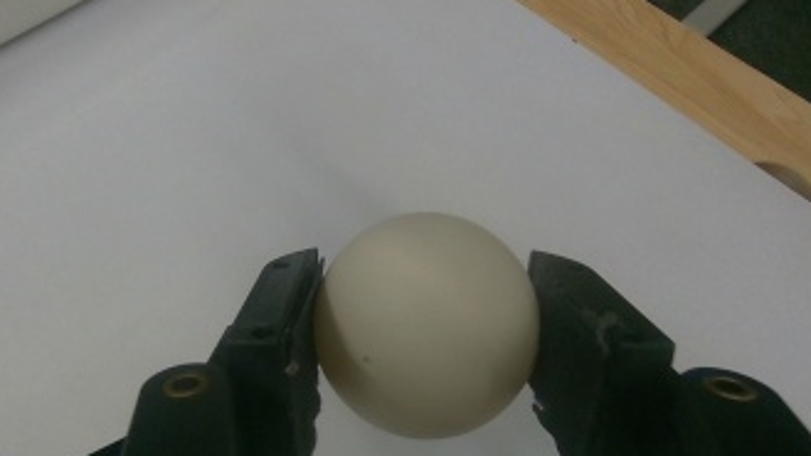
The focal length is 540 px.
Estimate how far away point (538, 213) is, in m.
0.283
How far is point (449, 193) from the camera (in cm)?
28.4
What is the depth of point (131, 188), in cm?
27.2
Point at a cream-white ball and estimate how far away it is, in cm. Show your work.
Location: (427, 324)
Opposite edges: (316, 325), (538, 325)
Size in pixels = 538 - 316 = 222 px
True size: about 3.8 cm
Distance from the camera = focal length * true size / size in pixels = 540 * 3.8 / 222 = 9.2 cm
